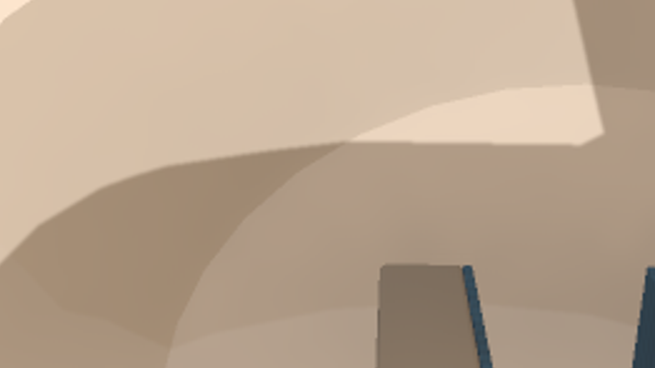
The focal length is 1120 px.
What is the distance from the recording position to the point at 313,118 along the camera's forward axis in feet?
0.323

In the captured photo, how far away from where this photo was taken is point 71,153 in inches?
3.56

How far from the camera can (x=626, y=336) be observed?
0.111 meters

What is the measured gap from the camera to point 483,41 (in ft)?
0.307

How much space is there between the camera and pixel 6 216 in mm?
92

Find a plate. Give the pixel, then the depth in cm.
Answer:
[521, 111], 10.0 cm

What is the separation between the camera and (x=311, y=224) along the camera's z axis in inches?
4.18

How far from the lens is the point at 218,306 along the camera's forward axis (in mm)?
111
